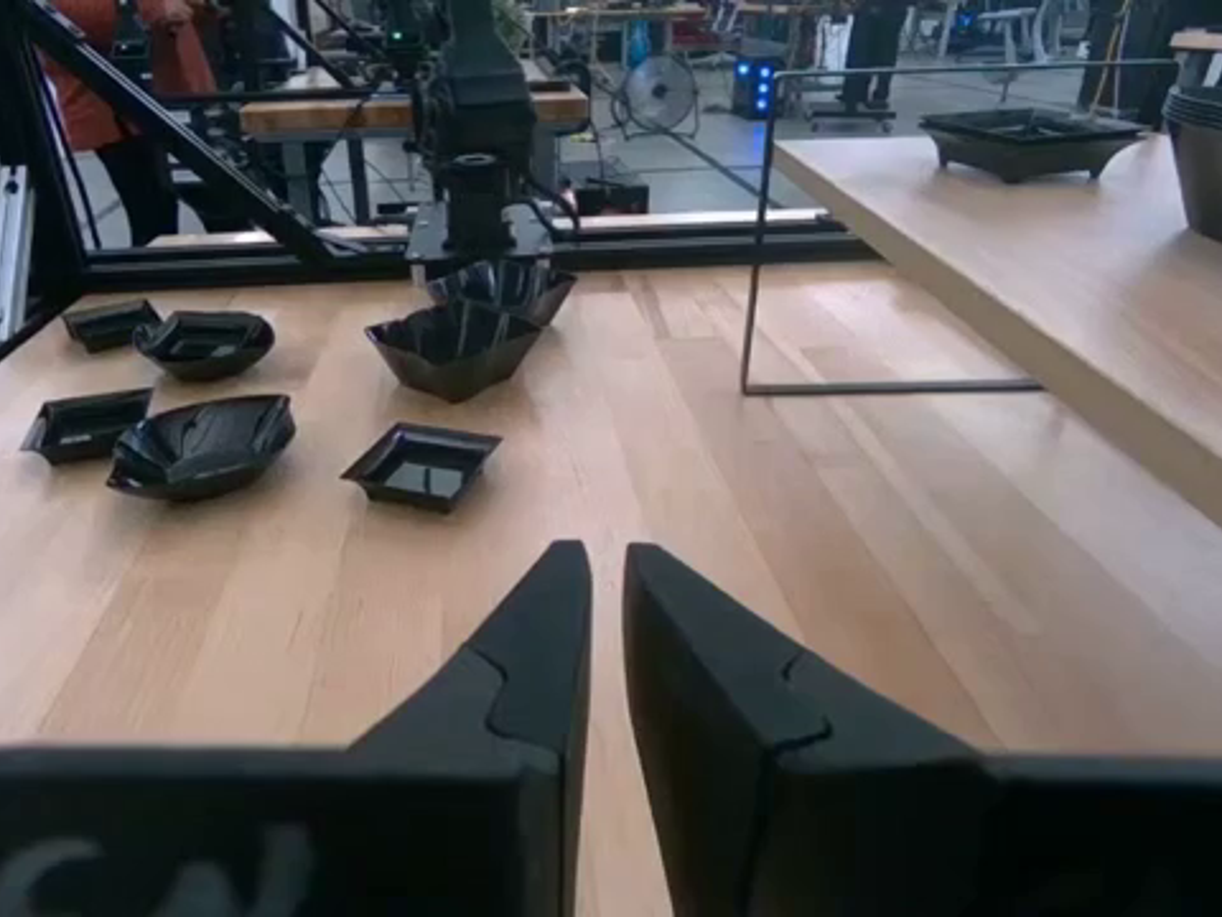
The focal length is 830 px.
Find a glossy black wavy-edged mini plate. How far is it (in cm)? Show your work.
Location: (192, 454)
Edges: (112, 469), (295, 433)
Size in pixels = √((295 - 112)² + (469 - 433)²) = 187 px
Physical size ≈ 9.1 cm
Distance from the camera = focal length · physical size / size in pixels = 830 · 9.1 / 187 = 40.4 cm
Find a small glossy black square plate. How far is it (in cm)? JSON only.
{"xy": [418, 469], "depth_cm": 42.9}
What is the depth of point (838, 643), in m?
0.321
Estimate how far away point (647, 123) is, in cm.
354.3
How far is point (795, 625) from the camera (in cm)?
32.9
